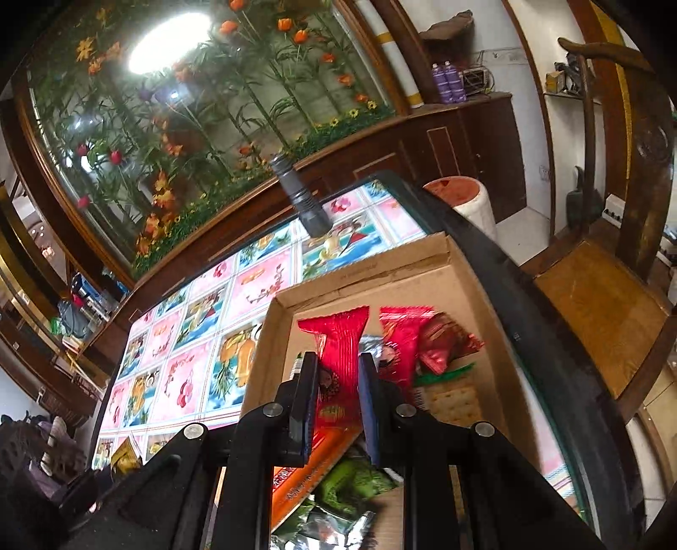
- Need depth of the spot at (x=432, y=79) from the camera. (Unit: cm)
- 90.0cm
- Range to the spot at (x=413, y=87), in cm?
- 103.4cm
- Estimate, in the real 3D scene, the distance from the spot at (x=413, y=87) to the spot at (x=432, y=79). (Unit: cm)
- 15.5cm
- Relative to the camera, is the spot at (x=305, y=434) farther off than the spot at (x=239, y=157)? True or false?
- false
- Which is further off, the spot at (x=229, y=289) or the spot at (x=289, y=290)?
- the spot at (x=229, y=289)
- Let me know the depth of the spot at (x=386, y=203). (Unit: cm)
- 41.8cm
